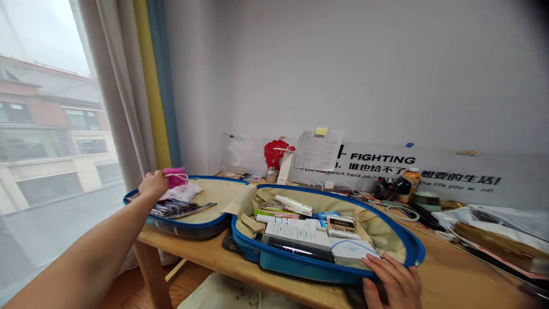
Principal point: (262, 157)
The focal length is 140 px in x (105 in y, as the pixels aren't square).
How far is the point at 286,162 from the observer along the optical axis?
2.698 feet

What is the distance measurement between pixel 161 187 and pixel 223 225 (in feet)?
0.77

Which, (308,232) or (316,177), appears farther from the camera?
(316,177)

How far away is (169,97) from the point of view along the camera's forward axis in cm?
70.8

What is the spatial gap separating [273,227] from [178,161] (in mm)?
803

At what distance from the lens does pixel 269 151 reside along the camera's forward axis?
86.7cm

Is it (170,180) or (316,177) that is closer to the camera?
(170,180)

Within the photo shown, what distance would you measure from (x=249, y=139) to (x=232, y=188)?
2.234 ft

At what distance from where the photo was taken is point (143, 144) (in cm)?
63.6

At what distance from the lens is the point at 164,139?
28.63 inches

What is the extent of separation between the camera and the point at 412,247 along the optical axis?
296 millimetres

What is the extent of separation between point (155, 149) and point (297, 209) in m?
0.77

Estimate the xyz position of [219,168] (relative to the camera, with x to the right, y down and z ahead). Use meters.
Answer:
(-0.325, 0.109, 1.021)

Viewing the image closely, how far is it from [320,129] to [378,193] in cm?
52.0

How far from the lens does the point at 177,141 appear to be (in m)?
0.83

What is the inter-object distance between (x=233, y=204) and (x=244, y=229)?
9.0 centimetres

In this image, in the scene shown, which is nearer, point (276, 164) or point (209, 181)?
point (209, 181)

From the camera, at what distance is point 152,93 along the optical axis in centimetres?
61.3

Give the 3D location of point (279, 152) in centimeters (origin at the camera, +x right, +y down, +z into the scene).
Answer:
(11.2, -3.7, 85.2)

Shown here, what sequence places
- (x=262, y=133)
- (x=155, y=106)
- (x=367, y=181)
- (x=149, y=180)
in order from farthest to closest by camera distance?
(x=262, y=133) > (x=367, y=181) > (x=155, y=106) > (x=149, y=180)

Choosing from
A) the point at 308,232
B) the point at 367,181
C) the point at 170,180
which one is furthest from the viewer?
the point at 367,181

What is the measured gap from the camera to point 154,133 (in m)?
0.68

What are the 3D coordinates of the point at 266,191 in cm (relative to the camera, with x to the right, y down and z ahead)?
(1.6, 18.6, 55.7)
